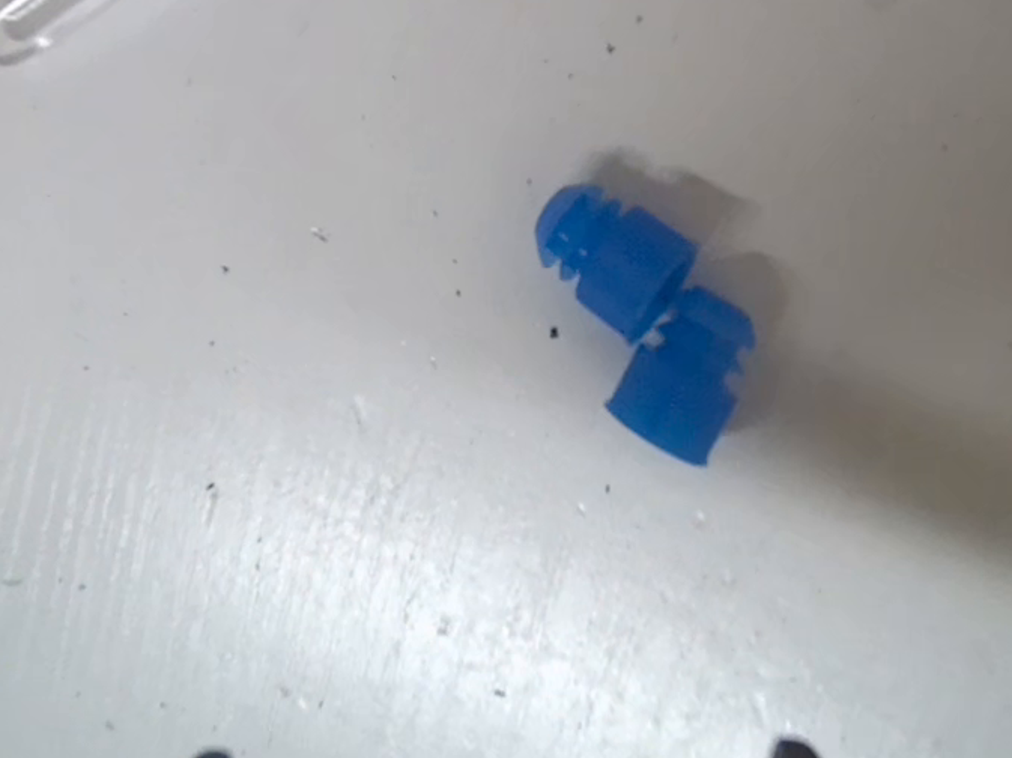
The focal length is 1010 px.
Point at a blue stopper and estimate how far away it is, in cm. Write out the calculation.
Location: (669, 402)
Edge pixels: (651, 443), (730, 302)
Size in pixels = √((730 − 651)² + (443 − 302)²) = 162 px
True size ≈ 2.2 cm
Depth = focal length × true size / size in pixels = 1010 × 2.2 / 162 = 13.7 cm
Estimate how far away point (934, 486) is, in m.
0.146
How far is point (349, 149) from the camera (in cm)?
17.0
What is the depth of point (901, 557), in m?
0.148
